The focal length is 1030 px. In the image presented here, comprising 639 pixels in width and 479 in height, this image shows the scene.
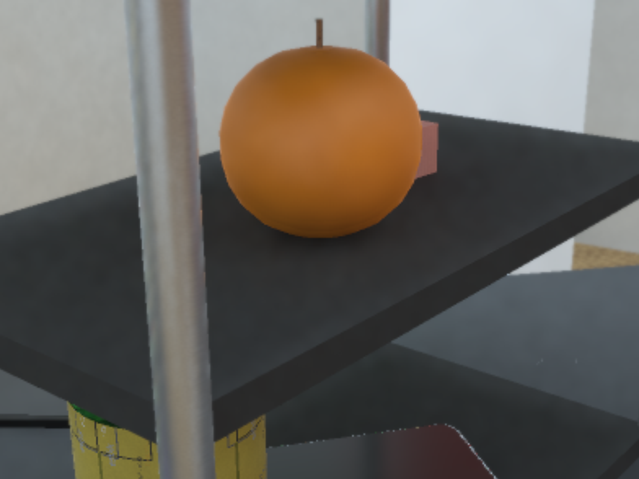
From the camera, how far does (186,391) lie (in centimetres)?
25.2

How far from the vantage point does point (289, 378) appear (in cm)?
29.4

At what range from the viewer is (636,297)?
0.760m

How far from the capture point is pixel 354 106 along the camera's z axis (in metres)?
0.354

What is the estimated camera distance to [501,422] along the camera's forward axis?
1.847 feet

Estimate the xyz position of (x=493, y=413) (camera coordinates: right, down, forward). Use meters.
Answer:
(0.096, 0.096, 0.573)

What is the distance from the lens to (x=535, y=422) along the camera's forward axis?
1.847 ft

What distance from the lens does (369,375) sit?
617 millimetres

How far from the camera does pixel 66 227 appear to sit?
1.335ft

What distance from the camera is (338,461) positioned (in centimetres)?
51.0
